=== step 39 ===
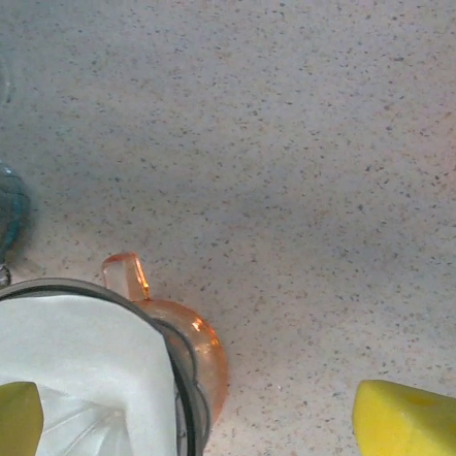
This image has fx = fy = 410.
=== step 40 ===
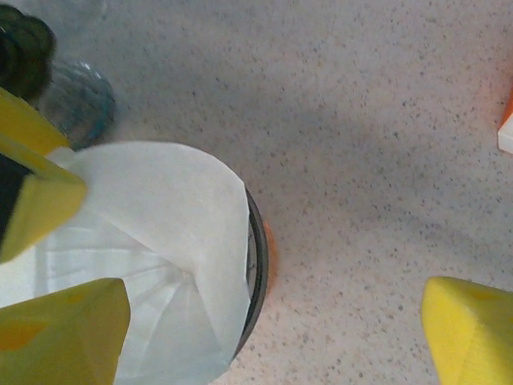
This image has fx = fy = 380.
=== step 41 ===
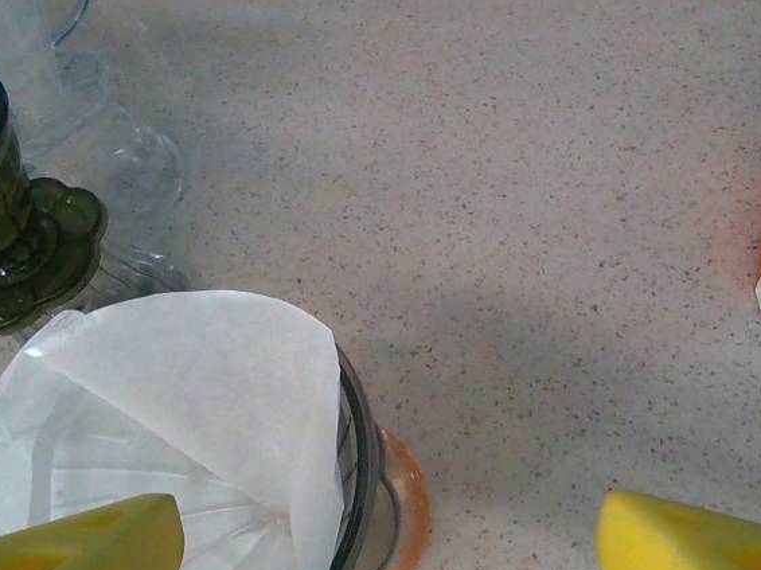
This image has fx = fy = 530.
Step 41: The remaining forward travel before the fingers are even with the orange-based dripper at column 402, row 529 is 131 mm.
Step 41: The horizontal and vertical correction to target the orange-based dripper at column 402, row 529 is 10 mm to the right and 144 mm down.
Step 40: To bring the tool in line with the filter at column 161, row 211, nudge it left.
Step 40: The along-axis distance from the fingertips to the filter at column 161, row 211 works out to 70 mm.
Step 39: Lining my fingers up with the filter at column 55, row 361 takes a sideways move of 46 mm to the left.
